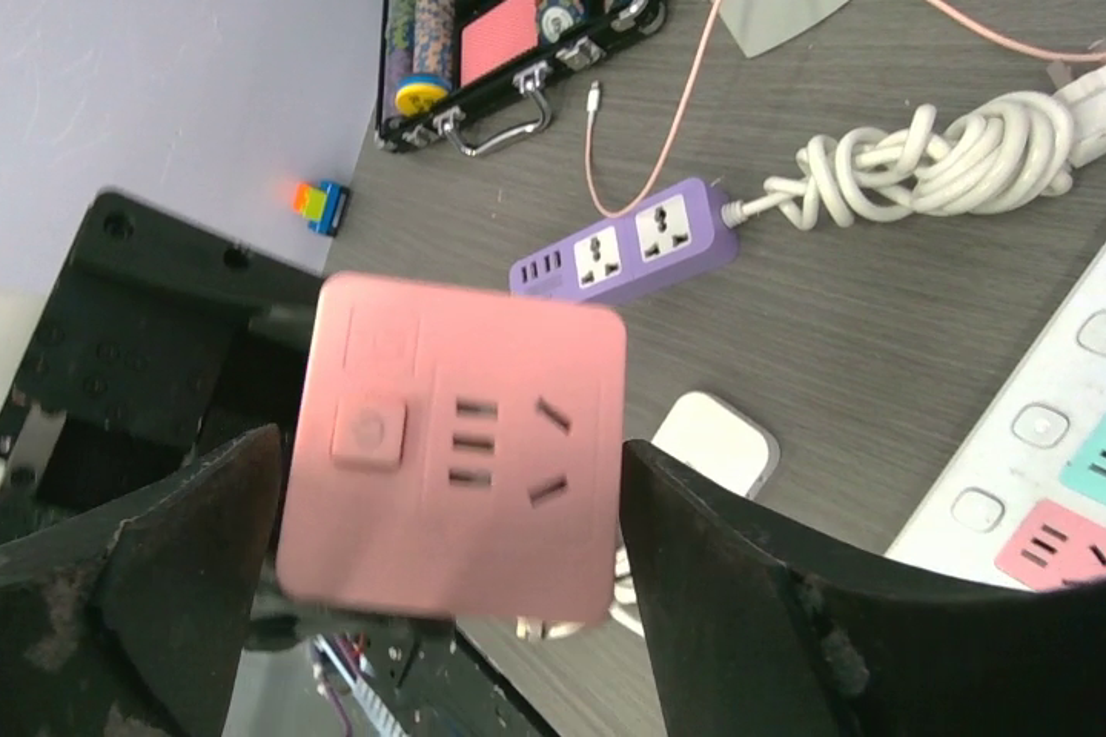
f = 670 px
Query: What would you say the width of the pink cube-shaped plastic socket adapter at column 453, row 498 is, in millimetres? Return JSON.
Result: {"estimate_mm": 58}
